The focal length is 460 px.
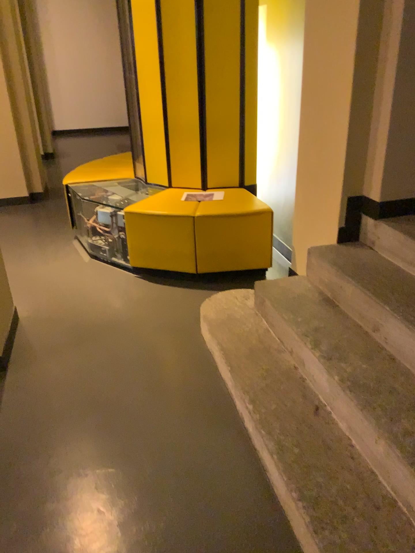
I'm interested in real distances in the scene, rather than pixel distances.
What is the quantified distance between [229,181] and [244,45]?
36.7 inches

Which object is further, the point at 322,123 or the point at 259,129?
the point at 259,129

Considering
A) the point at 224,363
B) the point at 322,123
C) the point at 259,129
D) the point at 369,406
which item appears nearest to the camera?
the point at 369,406

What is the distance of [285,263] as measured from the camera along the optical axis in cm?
342

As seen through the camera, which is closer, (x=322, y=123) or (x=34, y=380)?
(x=34, y=380)

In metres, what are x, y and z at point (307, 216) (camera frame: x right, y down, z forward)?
(0.60, -0.32, 2.73)

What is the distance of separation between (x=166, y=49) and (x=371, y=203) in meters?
1.85

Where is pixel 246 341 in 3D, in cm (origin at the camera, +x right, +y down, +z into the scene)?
(19, 34, 223)

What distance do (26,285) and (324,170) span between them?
210 cm

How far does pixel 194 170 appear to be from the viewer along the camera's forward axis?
346cm

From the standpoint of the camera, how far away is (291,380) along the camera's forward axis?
6.36 ft

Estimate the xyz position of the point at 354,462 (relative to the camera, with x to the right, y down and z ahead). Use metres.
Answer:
(0.49, 0.64, 1.53)

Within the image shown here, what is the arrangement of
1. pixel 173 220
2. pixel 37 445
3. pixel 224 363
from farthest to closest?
pixel 173 220
pixel 224 363
pixel 37 445

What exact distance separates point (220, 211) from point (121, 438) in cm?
159

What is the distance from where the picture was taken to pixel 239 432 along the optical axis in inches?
73.3

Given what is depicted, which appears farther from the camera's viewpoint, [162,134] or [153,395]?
[162,134]

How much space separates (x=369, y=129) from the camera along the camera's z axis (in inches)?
87.7

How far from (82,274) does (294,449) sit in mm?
2197

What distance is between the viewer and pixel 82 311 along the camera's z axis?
9.30 feet

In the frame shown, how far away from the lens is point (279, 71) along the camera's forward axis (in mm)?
3113

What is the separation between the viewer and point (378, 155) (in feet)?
7.29

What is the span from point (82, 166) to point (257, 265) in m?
1.99

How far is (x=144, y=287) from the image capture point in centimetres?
312
